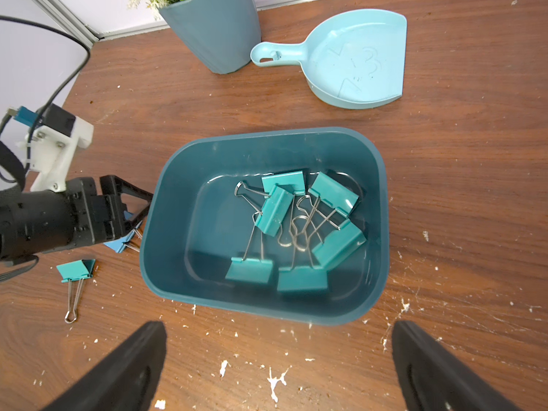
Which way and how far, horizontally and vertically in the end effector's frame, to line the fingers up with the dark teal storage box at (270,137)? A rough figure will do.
right by 5 millimeters / up by 22 millimeters
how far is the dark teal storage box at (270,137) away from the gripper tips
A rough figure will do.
approximately 199 millimeters
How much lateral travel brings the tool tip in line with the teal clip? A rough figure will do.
left by 282 millimeters
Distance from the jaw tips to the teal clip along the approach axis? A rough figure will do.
approximately 214 millimeters
